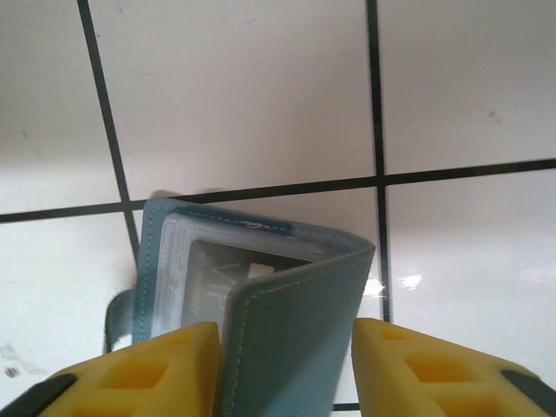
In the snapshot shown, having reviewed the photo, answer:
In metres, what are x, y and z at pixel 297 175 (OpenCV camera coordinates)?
(0.007, -0.014, 0.129)

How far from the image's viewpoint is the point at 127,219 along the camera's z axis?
0.455 ft

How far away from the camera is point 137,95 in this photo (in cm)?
12.7

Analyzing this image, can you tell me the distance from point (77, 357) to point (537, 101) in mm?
213

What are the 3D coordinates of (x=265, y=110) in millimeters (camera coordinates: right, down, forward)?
(-4, -37, 125)

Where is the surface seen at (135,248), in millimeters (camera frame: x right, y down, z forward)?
(-59, 15, 141)

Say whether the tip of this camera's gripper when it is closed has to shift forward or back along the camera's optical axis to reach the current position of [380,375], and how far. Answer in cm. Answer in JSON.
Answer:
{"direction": "back", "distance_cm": 2.5}

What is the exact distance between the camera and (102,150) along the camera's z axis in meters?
0.133

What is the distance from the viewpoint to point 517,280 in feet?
0.435

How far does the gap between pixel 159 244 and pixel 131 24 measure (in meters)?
0.082

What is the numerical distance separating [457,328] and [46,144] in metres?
0.181

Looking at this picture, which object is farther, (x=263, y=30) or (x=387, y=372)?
(x=263, y=30)

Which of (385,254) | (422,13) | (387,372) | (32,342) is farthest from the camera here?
(32,342)

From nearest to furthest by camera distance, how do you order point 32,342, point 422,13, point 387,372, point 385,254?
1. point 387,372
2. point 422,13
3. point 385,254
4. point 32,342

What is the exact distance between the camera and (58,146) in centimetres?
13.4

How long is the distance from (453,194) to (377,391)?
8.4 cm

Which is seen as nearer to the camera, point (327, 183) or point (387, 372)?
point (387, 372)

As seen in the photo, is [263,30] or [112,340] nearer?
[263,30]

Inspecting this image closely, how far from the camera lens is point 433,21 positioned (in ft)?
0.374

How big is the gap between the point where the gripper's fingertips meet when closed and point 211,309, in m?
0.059

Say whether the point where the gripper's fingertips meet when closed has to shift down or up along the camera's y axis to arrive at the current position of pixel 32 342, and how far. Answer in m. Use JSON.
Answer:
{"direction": "down", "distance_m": 0.026}

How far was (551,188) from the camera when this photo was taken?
0.406 feet

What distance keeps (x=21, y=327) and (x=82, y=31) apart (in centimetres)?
13.1

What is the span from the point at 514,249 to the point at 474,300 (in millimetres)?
25

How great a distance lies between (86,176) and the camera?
0.445ft

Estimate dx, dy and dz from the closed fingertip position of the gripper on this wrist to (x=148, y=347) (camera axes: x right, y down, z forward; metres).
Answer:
(-0.030, -0.005, -0.018)

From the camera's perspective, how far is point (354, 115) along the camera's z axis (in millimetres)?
123
